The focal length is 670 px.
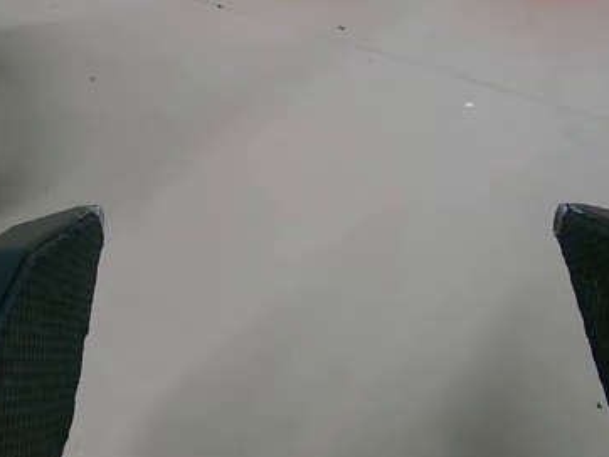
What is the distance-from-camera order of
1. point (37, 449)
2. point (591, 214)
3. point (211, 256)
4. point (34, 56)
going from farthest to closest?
point (34, 56), point (211, 256), point (591, 214), point (37, 449)

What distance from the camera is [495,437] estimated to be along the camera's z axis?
6.83 inches

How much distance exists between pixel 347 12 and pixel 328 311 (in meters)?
0.21

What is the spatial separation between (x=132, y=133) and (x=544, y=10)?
245mm

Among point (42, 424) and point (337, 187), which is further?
point (337, 187)

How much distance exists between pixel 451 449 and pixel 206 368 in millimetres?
67

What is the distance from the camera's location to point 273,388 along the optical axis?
0.19m

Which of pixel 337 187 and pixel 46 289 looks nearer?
pixel 46 289

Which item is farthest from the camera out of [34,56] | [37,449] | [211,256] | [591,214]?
[34,56]

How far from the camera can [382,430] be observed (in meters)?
0.18

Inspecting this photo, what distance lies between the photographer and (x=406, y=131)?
0.28 metres

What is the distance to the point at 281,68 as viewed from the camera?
1.014ft

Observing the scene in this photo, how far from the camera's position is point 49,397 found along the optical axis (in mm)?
78

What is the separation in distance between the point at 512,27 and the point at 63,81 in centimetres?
23.2

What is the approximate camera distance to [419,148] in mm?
270

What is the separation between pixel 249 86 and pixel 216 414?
16.1 cm

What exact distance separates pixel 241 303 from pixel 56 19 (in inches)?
8.29

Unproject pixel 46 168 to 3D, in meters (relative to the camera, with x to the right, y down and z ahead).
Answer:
(-0.097, -0.022, 0.245)

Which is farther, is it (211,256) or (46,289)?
(211,256)

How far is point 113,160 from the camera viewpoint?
0.25 m

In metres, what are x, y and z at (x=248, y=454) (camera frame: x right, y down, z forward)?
(-0.014, 0.056, 0.173)

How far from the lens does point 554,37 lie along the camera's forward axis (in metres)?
0.35

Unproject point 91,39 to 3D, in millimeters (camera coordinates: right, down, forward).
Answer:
(-105, -93, 316)
